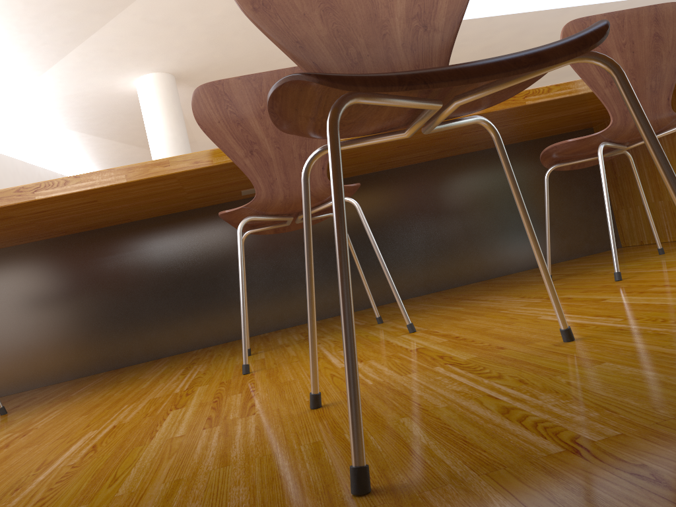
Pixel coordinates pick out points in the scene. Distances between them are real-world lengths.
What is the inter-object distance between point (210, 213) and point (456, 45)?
5923mm

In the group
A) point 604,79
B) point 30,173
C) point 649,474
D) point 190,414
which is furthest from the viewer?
point 30,173

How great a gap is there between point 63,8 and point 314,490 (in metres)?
5.23

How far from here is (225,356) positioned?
6.11 ft

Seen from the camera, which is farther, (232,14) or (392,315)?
(232,14)

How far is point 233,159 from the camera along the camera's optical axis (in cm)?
141

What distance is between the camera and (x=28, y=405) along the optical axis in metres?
1.74

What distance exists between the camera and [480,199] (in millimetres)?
2548

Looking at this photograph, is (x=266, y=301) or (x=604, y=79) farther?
(x=266, y=301)

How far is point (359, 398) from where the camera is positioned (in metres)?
0.51

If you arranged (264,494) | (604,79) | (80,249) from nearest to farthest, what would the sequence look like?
(264,494) → (604,79) → (80,249)

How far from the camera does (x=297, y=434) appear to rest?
0.74 m

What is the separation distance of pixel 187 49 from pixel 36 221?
15.0 ft

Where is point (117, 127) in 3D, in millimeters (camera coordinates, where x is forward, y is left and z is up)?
(7641, 2873, 1650)

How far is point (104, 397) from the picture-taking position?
152 cm

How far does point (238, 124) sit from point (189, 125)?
7278 millimetres

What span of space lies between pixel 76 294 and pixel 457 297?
1.46 m

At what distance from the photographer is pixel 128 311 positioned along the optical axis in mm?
2314

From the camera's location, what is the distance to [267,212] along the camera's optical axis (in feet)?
4.80

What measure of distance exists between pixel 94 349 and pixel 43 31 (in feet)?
12.6

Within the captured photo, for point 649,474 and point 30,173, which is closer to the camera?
point 649,474

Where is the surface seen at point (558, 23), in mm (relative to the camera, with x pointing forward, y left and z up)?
(7135, -2691, 2804)

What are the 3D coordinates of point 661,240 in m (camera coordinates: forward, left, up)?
(2.37, -1.31, 0.05)
